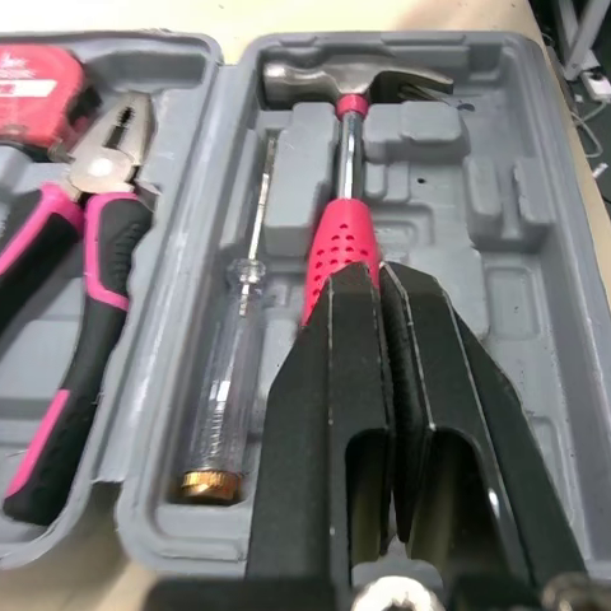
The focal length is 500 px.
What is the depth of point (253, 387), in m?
0.14
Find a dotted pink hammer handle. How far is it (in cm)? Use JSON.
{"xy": [344, 241], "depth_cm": 14.7}
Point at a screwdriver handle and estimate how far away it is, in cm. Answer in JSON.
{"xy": [119, 219], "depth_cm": 15.5}
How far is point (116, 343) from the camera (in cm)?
13.7
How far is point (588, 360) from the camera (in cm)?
12.8
